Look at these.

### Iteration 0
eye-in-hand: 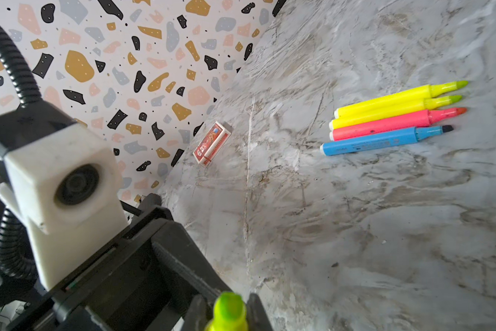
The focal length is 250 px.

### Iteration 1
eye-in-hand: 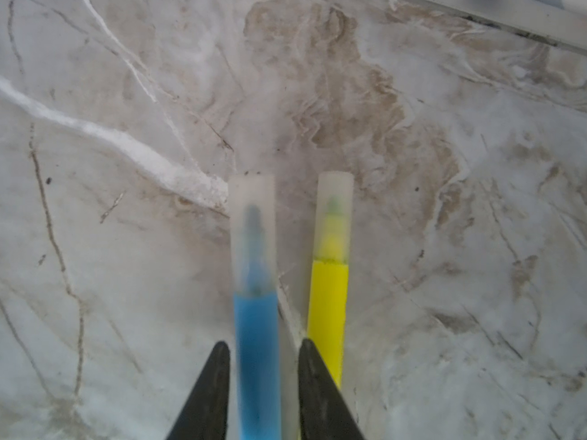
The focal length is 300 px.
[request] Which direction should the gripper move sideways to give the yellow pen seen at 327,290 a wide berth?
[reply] left
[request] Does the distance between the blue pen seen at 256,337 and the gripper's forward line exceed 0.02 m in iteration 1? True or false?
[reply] false
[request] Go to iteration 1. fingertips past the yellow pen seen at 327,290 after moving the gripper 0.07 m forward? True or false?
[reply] true
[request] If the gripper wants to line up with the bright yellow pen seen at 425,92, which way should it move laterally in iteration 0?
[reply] right
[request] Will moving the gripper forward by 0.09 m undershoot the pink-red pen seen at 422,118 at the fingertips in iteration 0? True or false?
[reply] true
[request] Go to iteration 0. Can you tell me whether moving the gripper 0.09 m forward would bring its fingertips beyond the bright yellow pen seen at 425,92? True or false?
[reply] false
